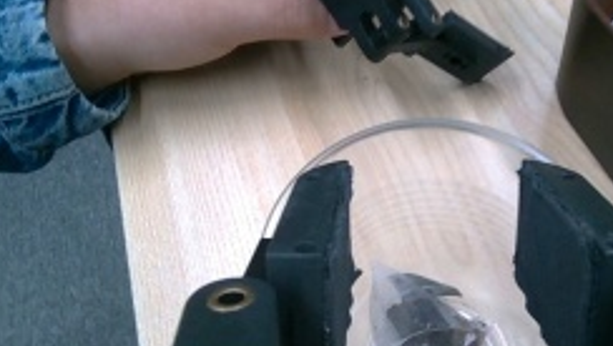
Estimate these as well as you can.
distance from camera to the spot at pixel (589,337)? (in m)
It's roughly 0.069 m from the lens.
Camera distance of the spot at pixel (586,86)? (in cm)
It's roughly 19.6 cm from the lens.
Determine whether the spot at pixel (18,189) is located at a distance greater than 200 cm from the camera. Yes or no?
No.
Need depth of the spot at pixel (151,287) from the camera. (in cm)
I'd estimate 22.7 cm.
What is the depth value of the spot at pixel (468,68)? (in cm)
I'd estimate 23.1 cm.
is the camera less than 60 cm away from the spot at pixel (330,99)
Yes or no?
Yes.
